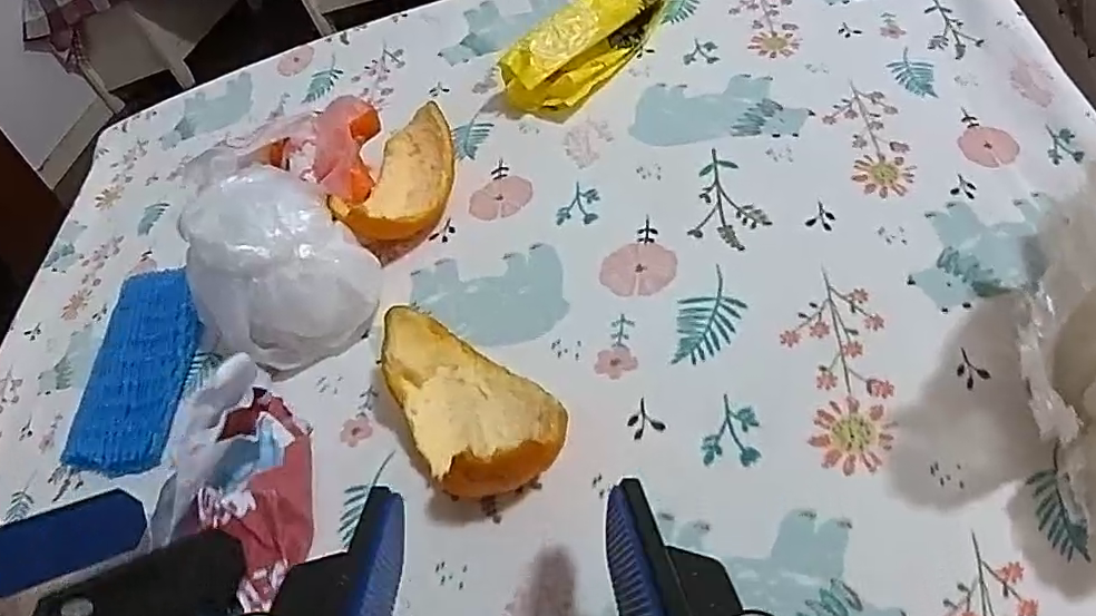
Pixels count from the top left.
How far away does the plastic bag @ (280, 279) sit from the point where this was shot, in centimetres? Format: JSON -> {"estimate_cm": 19.6}
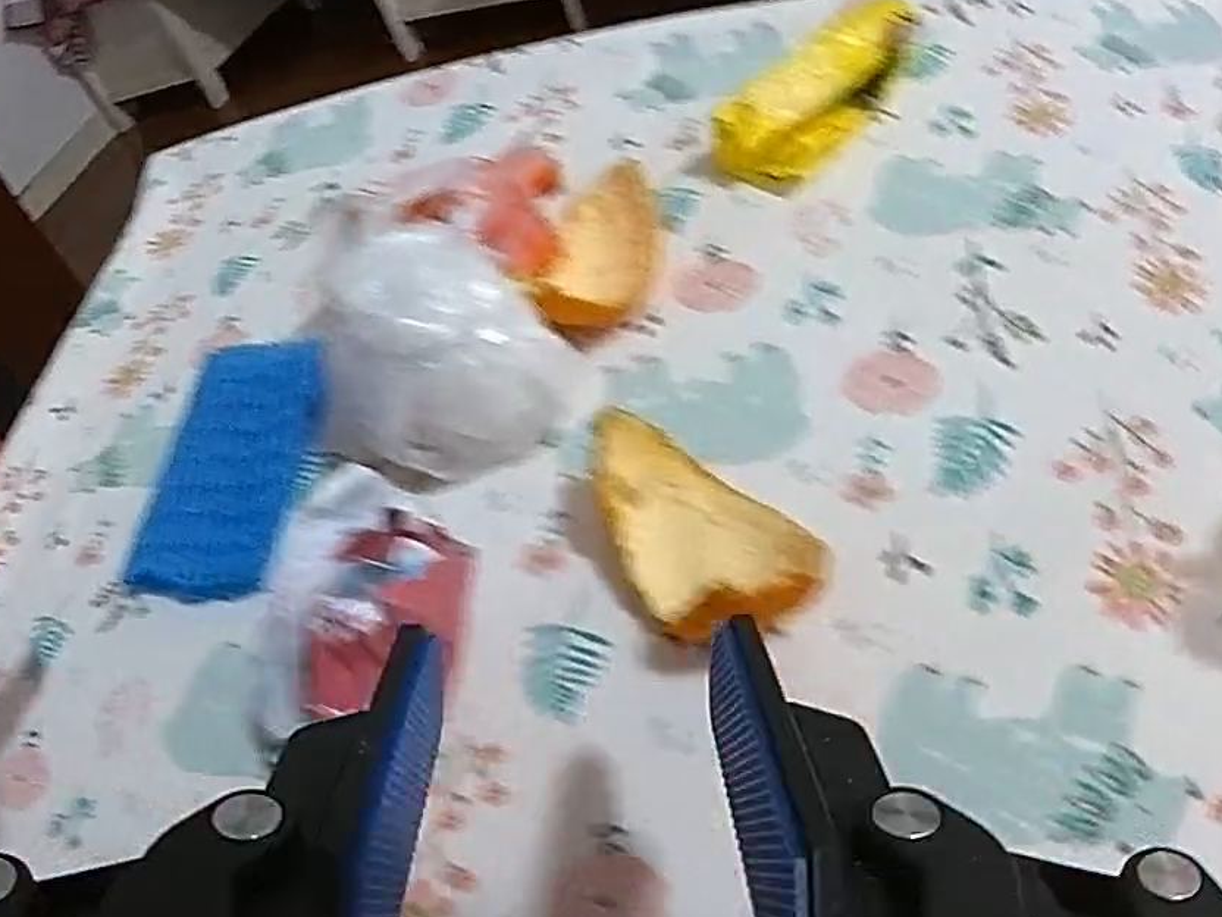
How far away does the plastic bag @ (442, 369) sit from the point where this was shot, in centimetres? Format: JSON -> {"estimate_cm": 21.5}
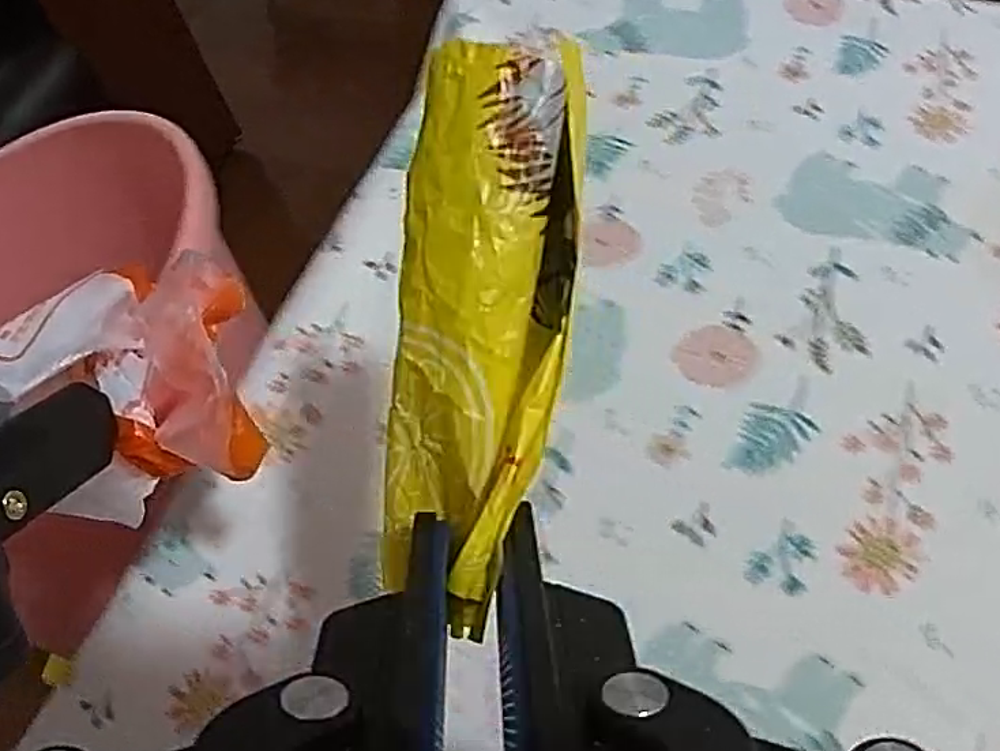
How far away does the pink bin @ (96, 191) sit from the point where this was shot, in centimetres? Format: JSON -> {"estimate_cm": 37.2}
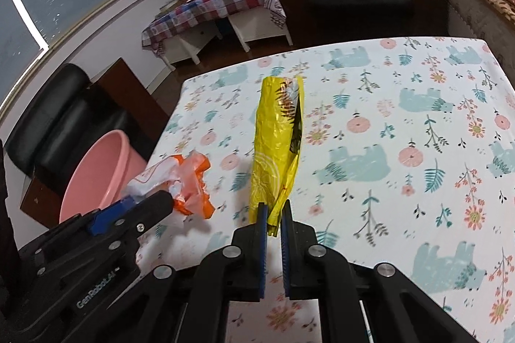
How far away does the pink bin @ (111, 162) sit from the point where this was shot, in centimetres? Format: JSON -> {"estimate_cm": 38.0}
